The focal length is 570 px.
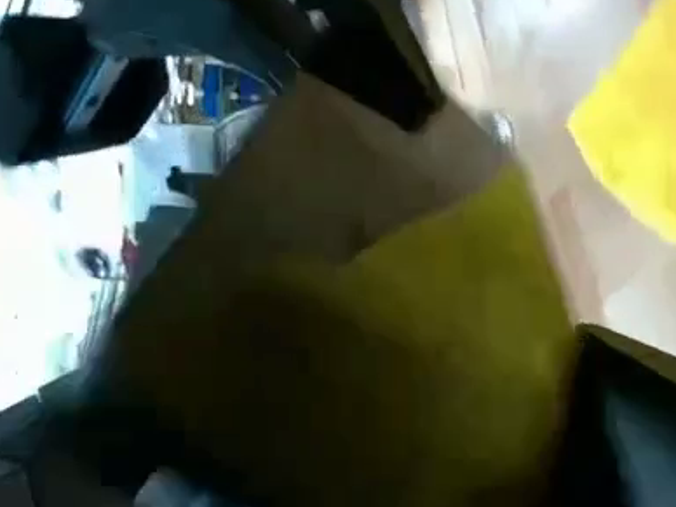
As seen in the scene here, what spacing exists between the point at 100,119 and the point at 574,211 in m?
0.245

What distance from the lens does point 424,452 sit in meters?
0.087

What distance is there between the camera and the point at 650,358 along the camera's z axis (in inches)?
3.49

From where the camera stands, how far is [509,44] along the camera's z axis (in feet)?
1.303

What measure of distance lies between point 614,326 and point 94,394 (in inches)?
10.32

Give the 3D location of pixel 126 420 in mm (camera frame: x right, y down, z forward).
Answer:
(-29, 23, 76)

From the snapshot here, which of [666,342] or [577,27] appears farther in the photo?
[577,27]

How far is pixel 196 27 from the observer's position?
6.10 inches

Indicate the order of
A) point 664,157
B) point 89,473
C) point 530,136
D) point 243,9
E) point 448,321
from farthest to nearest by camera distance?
point 530,136 > point 664,157 > point 243,9 > point 448,321 > point 89,473

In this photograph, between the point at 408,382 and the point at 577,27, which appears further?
the point at 577,27

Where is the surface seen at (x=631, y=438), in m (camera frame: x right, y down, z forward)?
(0.045, 0.029, 0.088)

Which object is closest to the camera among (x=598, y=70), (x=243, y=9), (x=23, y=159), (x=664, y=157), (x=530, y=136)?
(x=243, y=9)

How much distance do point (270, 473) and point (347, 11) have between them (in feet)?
0.382

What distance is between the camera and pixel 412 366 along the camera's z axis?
0.090 metres

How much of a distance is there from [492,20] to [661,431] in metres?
0.410

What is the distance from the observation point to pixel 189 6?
0.152 metres

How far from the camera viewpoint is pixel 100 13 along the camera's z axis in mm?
155

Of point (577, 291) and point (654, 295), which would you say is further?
point (577, 291)

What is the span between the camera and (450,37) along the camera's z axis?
513 millimetres

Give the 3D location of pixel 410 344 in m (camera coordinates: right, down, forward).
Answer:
(0.012, 0.015, 0.092)

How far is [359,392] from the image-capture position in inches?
3.44

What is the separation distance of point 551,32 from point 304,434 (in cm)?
33.4

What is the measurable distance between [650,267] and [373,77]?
175 mm
